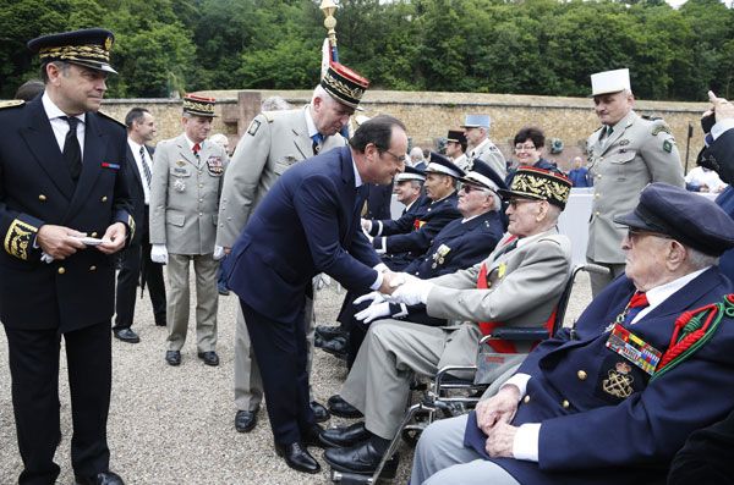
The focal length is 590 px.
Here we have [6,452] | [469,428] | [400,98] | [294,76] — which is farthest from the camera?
[294,76]

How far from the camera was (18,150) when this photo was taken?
265 cm

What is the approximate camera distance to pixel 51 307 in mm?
2764

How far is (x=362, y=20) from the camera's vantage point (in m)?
44.2

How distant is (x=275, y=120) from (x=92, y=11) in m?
36.8

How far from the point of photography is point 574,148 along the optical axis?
104ft

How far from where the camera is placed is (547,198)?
122 inches

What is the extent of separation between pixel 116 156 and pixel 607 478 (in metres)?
2.61

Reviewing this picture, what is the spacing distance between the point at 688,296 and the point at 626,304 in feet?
1.03

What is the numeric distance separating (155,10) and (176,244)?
45704 millimetres

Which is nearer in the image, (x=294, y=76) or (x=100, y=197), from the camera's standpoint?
(x=100, y=197)

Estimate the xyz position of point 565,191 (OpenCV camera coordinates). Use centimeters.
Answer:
(106, -27, 314)

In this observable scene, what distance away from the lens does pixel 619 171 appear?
448cm

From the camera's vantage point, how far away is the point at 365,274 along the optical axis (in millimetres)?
3146

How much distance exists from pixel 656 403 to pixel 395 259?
142 inches

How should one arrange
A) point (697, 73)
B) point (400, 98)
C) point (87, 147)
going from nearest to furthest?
point (87, 147), point (400, 98), point (697, 73)

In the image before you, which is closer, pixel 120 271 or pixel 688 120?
pixel 120 271

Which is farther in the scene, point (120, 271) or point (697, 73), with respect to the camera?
point (697, 73)

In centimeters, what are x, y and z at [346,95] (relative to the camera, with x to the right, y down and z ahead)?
(-12, -89, 356)

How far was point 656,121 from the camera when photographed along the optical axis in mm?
4461

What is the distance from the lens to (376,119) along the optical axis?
306 centimetres

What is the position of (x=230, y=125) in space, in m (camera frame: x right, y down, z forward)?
(-5.90, -5.08, 25.45)

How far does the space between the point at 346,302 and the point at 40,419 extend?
2711mm
